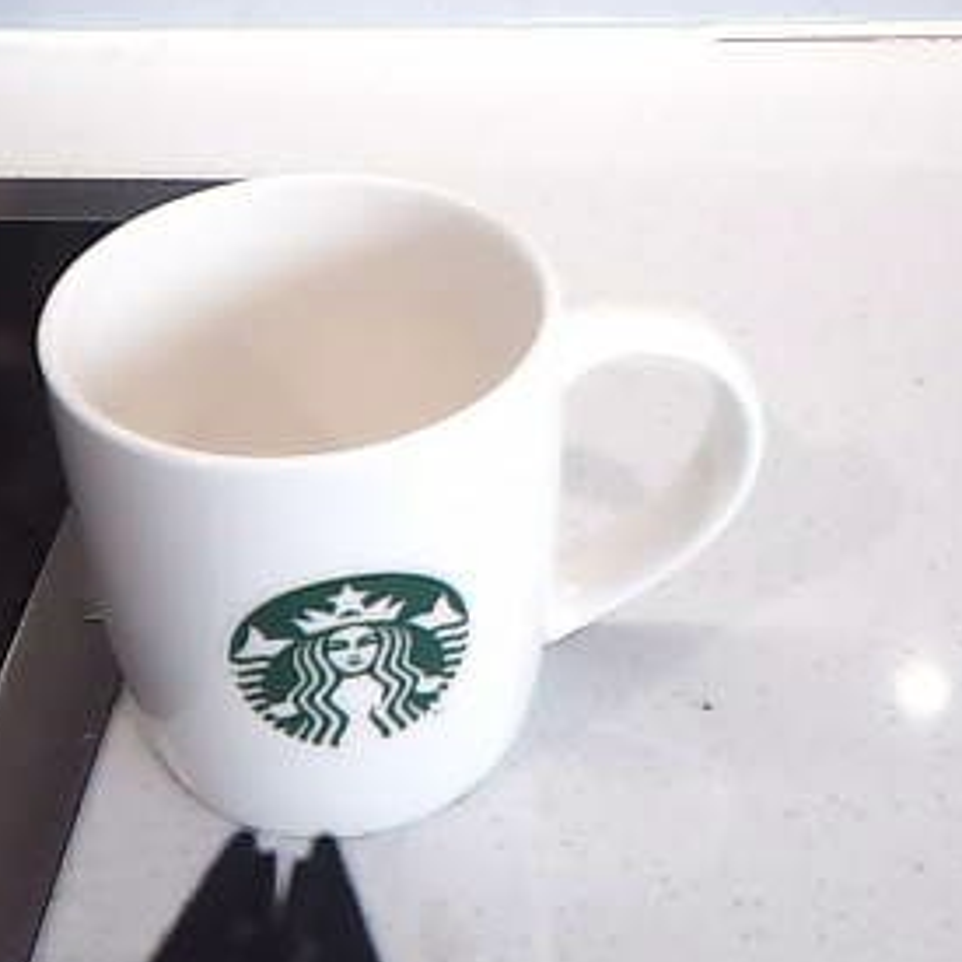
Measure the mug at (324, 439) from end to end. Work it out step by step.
Actual size ≈ 10.4 cm
Opposite edges: (111, 235), (541, 646)
Size in the image = √((541 − 111)² + (646 − 235)²) = 595 px
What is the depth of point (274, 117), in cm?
50.8
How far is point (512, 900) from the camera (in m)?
0.269
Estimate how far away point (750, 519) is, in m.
0.345
